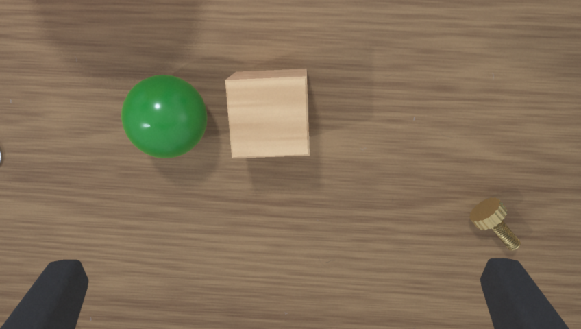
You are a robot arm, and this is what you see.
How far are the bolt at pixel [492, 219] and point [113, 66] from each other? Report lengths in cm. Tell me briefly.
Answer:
Estimated: 22.4 cm.
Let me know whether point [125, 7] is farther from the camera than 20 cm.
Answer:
yep
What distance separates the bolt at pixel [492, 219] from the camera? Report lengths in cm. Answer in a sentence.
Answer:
It's about 25.9 cm away.
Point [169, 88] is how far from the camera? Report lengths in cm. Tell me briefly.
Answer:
Approximately 22.9 cm.
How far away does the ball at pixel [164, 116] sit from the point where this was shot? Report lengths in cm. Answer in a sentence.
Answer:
The camera is 22.5 cm from the ball at pixel [164, 116].
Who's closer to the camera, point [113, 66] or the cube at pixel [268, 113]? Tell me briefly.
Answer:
The cube at pixel [268, 113], by the look of it.
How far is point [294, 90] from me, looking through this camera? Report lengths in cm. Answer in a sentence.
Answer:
I'd estimate 22.3 cm.
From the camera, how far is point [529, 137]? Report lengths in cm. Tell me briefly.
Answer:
Approximately 26.5 cm.
